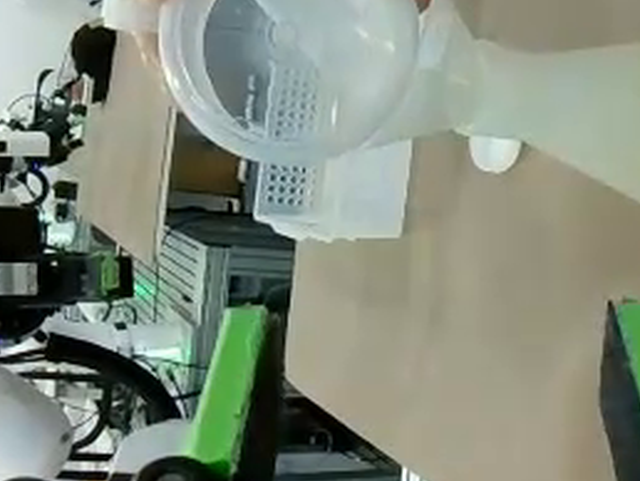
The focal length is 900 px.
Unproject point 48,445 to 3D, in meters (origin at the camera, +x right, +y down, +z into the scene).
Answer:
(-0.221, 0.169, 0.706)

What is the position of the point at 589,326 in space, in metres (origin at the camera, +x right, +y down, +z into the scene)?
(0.176, 0.059, 0.579)

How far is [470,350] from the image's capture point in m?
0.71

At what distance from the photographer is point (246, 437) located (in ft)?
0.40

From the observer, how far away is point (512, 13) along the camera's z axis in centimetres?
68.5

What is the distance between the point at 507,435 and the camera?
25.78 inches

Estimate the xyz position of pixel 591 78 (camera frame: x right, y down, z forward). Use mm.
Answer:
(133, -78, 424)

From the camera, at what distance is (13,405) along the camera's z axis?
68.7 cm

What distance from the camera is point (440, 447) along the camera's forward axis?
0.74 m

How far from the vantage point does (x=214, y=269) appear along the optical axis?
1918 mm

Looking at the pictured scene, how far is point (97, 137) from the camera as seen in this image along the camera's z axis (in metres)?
2.49

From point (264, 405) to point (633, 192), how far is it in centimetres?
39.4

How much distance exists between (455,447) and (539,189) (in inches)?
8.83

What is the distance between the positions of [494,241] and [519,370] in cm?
10.3

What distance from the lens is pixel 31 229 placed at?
0.60m

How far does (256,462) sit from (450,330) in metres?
0.63
